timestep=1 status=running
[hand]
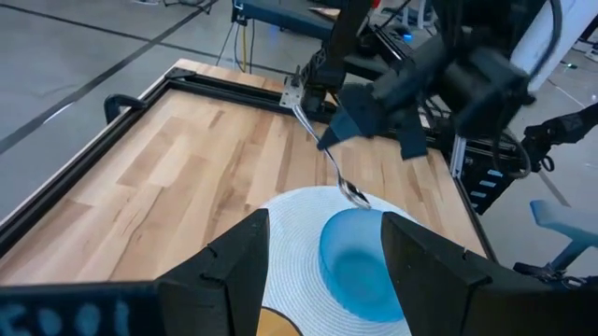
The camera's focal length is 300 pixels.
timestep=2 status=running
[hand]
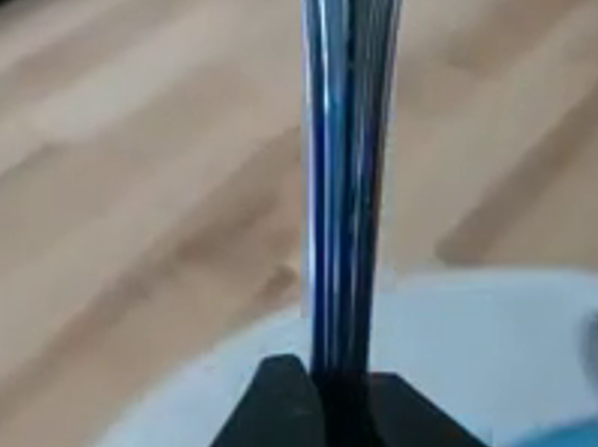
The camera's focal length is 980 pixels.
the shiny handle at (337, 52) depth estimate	0.10 m
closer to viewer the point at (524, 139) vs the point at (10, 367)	The point at (10, 367)
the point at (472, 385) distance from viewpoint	0.37 m
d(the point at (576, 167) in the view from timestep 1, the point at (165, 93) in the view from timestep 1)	3.35 m
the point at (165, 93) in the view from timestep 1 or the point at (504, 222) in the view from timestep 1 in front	The point at (165, 93) in the view from timestep 1
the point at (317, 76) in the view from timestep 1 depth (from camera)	0.68 m
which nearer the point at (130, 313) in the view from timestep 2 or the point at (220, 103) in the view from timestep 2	The point at (130, 313) in the view from timestep 2
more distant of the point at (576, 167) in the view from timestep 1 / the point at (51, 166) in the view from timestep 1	The point at (576, 167) in the view from timestep 1
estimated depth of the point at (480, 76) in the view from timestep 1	0.28 m
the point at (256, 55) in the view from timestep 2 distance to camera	0.54 m
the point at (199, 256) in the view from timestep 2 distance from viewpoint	0.42 m
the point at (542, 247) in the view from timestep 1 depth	1.80 m
